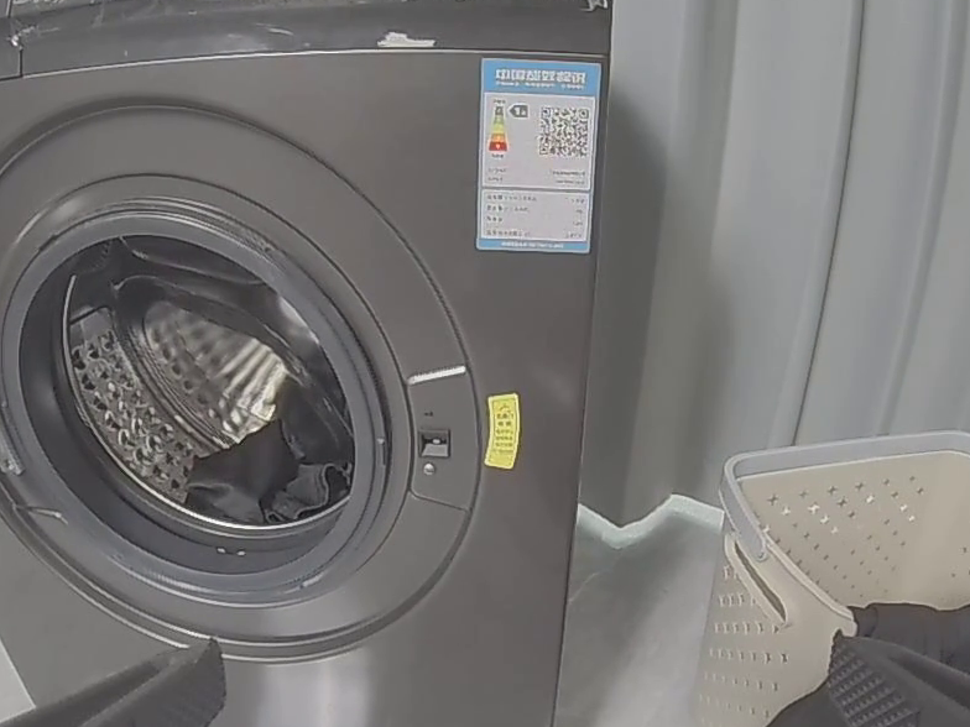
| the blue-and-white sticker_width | 7 cm |
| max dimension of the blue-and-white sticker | 11 cm |
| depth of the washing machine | 73 cm |
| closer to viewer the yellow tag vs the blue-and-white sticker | the blue-and-white sticker |
